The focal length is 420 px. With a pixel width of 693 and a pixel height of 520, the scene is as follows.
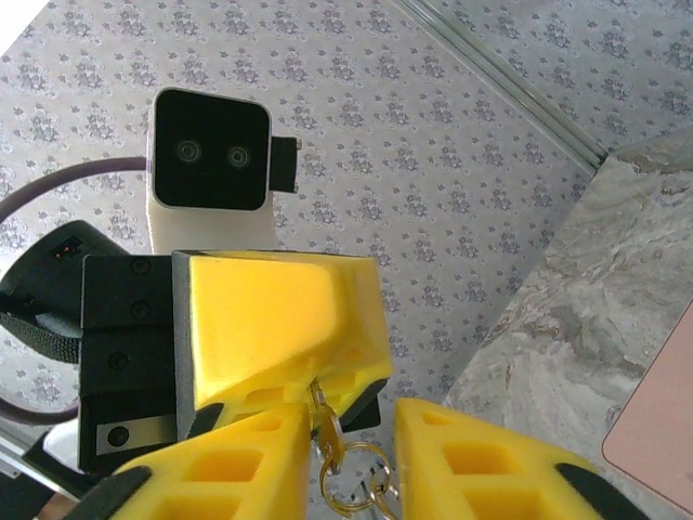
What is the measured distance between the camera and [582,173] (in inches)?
33.31

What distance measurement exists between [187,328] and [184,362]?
0.01m

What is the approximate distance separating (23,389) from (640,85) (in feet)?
3.64

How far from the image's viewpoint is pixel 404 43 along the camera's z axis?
0.79 metres

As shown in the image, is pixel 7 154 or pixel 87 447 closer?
pixel 87 447

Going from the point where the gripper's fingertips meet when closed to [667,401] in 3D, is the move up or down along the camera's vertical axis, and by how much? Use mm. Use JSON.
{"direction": "down", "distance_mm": 66}

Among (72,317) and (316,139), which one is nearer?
(72,317)

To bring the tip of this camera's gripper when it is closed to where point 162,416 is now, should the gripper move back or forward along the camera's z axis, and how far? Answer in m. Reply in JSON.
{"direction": "forward", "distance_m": 0.047}

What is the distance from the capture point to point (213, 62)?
745 mm

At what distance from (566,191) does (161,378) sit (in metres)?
0.88

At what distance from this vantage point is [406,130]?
79.3 cm

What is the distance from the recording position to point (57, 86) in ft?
2.32

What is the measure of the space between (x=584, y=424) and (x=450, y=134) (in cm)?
55.0

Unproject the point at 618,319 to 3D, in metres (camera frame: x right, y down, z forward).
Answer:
(0.327, 0.071, 0.505)

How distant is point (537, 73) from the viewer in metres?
0.76

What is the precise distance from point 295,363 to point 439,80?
82.2 cm

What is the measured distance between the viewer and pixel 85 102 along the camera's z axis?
2.338ft

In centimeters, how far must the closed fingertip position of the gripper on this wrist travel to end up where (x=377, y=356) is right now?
1.6

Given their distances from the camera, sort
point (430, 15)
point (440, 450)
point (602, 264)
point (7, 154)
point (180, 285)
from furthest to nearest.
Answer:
point (430, 15) > point (7, 154) > point (602, 264) > point (180, 285) > point (440, 450)

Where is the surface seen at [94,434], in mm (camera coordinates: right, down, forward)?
(-79, 55, 131)

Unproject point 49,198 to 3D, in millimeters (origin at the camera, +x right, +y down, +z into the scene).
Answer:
(-497, -103, 696)

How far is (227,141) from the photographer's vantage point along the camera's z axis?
15.7 cm

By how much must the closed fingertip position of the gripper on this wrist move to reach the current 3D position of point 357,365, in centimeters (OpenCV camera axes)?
(0.1, -1.1, 0.6)

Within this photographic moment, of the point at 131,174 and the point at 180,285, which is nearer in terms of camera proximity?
the point at 180,285

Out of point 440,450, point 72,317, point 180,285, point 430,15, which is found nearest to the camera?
point 440,450

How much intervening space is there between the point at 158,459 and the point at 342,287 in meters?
0.04

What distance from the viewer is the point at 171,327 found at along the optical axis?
14.4 cm
